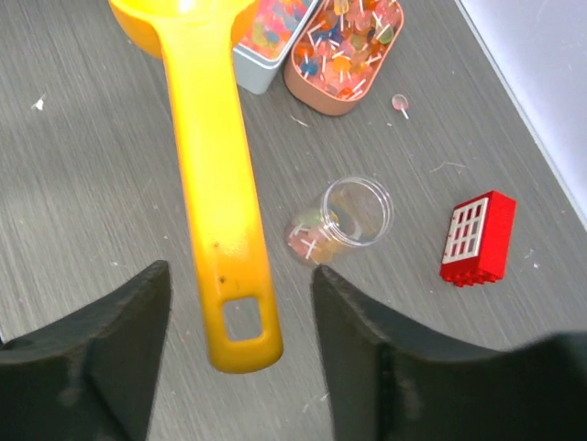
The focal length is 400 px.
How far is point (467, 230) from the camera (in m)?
0.46
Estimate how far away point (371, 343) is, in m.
0.08
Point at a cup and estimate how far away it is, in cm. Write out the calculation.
Location: (357, 222)
Opposite edges: (325, 190), (351, 250)
Size in pixels = sqrt((351 - 325)^2 + (250 - 190)^2) = 65 px
Physical size ≈ 5.8 cm
Distance = focal length * physical size / size in pixels = 400 * 5.8 / 65 = 35.7 cm
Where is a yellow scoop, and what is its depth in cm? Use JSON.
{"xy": [186, 31], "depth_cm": 13.3}
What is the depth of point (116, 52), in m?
0.46
